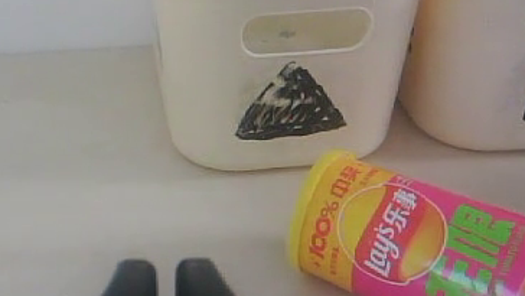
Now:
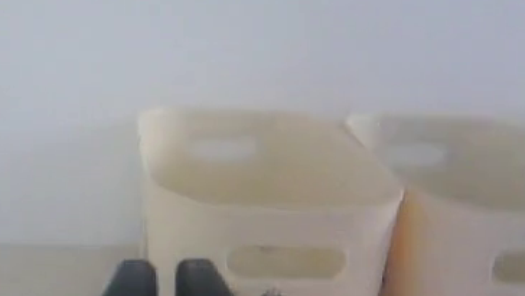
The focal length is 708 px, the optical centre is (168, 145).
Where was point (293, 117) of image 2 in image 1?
out of view
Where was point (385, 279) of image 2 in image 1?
[412, 44]
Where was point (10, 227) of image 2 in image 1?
[22, 36]
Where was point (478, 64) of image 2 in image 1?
out of view
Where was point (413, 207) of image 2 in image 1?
out of view
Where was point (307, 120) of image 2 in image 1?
out of view
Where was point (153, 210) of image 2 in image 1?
out of view
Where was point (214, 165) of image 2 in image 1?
out of view
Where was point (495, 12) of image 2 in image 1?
out of view
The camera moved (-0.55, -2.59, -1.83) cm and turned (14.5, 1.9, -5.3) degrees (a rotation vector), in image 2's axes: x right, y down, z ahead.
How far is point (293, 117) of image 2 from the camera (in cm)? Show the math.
Same point in image 1: out of view, so can't triangulate
Depth by eye ≈ 66.8 cm
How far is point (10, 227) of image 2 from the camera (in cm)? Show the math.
Same point in image 1: (22, 36)
Lens distortion: small
Without the rotation = (22, 36) rotated by (-14.5, -1.9, 5.3) degrees = (1, 202)
Disparity in y = 202 - 227 = -25 px
Pixels from centre = 202 - 145 = 57 px
Depth = (focal length × move down - pixels from centre × move ahead) / disparity = (708 × (-2.59) - 57 × (-1.83)) / (-25) = (-1833.72 - (-104.31)) / (-25) = -1729.41 / (-25) = 69.2 cm
